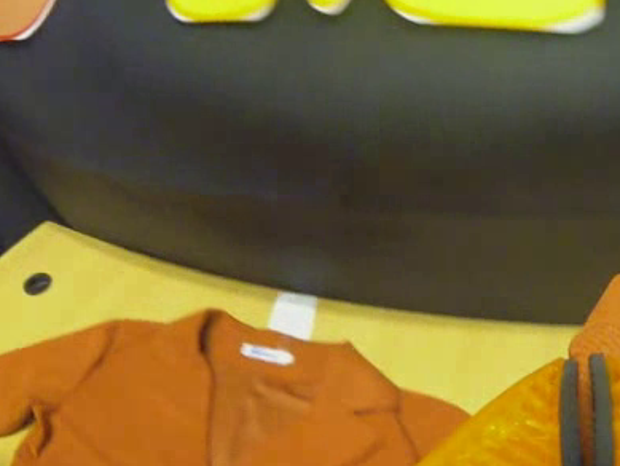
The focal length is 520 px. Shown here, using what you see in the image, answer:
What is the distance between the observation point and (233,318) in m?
0.596

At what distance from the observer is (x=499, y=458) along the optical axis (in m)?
0.091

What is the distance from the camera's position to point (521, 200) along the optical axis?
377 millimetres

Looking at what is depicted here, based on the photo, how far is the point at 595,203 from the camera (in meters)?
0.354

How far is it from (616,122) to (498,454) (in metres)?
0.304

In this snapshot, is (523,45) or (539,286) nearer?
(523,45)

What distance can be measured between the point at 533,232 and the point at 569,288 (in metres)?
0.092

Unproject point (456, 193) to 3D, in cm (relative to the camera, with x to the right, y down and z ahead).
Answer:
(11.8, -3.6, 39.7)

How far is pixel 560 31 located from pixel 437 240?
0.767ft

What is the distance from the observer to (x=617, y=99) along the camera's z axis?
0.287 metres

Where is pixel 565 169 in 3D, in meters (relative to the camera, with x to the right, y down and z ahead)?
(0.188, -0.052, 0.342)

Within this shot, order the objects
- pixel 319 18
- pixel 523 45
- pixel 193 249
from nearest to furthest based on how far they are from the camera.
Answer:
1. pixel 523 45
2. pixel 319 18
3. pixel 193 249

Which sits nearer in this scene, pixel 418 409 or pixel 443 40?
pixel 443 40

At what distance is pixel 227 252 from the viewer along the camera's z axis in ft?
1.970

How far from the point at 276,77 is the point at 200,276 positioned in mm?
367

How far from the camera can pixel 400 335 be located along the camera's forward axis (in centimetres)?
53.3

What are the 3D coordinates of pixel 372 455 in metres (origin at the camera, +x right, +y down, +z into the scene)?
(0.027, 0.206, 0.395)

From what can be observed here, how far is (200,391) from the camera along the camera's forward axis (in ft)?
1.641

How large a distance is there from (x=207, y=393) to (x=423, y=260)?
27.4cm

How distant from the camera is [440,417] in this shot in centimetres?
42.0

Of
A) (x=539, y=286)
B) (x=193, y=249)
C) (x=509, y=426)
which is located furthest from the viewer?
(x=193, y=249)

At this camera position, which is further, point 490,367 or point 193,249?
point 193,249

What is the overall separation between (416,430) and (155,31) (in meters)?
0.441
